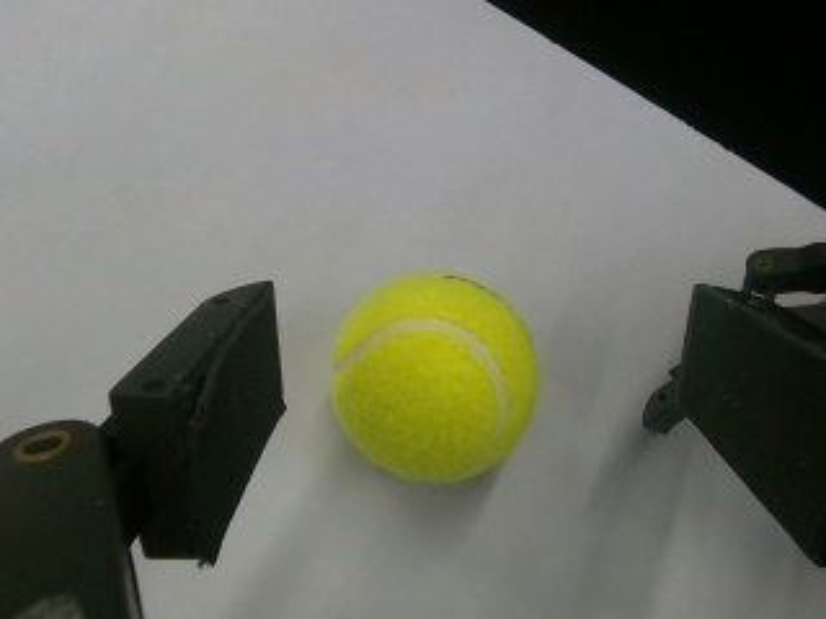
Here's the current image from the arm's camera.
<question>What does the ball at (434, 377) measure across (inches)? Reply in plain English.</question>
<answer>The ball at (434, 377) has a width of 2.4 in.</answer>
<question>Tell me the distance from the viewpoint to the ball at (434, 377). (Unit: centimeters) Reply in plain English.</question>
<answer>The ball at (434, 377) has a depth from the camera of 15.5 cm.</answer>
